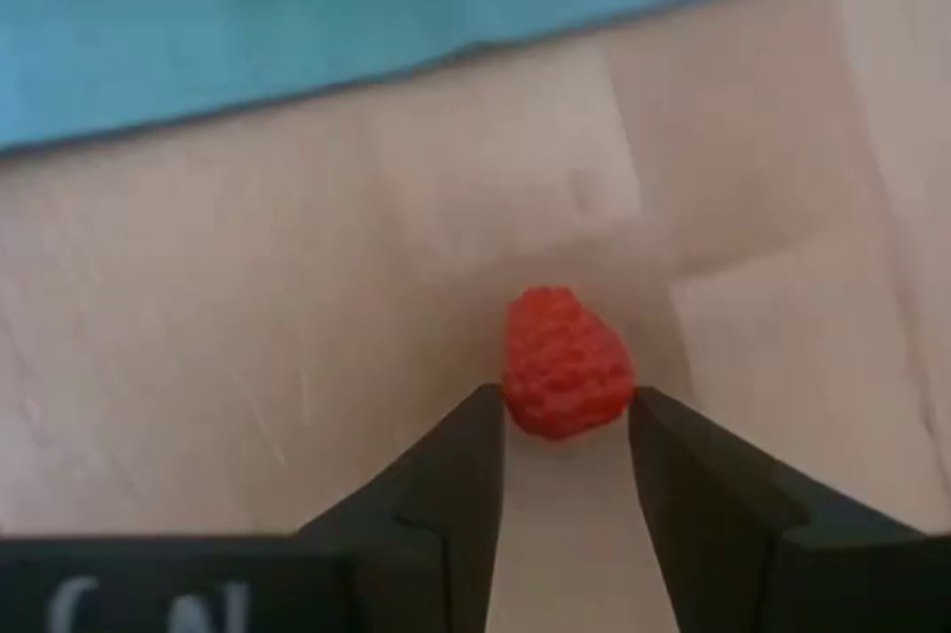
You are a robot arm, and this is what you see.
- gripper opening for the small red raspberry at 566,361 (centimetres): 2.4
